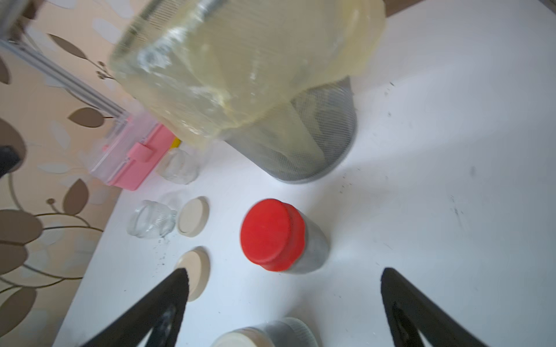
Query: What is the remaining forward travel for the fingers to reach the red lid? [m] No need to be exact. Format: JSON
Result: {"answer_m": 0.09}
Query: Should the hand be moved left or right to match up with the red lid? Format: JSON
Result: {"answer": "left"}
